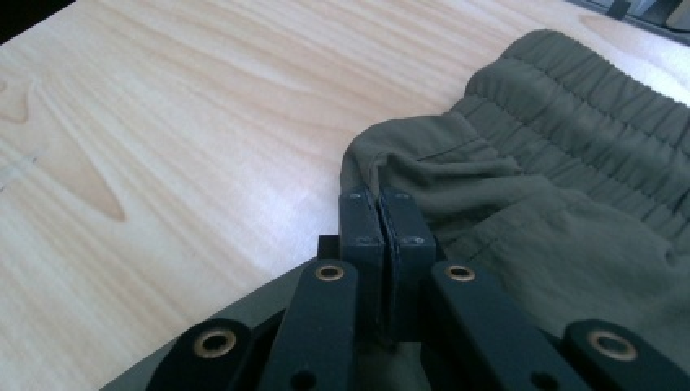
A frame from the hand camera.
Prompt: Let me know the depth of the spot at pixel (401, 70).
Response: About 14.9 centimeters from the camera.

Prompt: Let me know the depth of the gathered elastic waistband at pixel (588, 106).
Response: About 12.2 centimeters from the camera.

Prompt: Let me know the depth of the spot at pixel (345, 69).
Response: About 15.1 centimeters from the camera.

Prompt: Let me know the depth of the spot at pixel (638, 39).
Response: About 15.0 centimeters from the camera.

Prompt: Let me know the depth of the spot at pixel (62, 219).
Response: About 12.6 centimeters from the camera.

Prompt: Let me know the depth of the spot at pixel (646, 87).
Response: About 12.4 centimeters from the camera.

